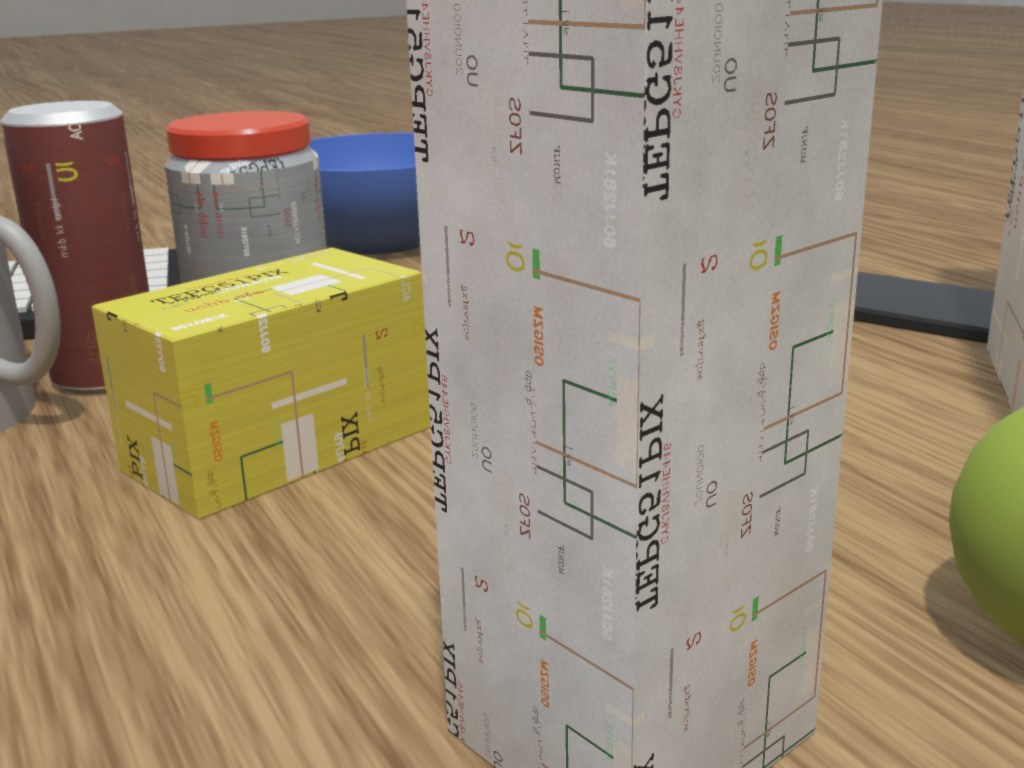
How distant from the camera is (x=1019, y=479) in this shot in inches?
11.74

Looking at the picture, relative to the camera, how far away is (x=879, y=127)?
1237 mm

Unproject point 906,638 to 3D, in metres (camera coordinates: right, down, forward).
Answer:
(0.119, 0.077, 0.335)

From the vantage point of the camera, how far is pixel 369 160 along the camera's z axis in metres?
0.86

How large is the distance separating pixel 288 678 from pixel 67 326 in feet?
0.89

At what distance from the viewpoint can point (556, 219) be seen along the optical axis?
0.21 m

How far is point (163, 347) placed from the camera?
396mm

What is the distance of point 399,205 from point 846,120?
521 millimetres

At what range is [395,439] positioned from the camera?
478 millimetres

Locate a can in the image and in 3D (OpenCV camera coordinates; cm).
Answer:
[78, 219], at (-19.8, -7.5, 50.6)

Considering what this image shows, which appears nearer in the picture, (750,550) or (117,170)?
(750,550)

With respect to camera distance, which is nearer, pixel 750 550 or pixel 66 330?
pixel 750 550

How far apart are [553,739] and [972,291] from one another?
0.47 metres

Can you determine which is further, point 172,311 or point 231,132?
point 231,132

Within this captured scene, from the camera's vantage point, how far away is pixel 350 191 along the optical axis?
28.23 inches

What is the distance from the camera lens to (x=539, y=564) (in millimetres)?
248

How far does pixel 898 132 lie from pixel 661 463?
3.595 ft

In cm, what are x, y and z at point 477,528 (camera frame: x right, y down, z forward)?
(-0.8, 3.4, 26.3)
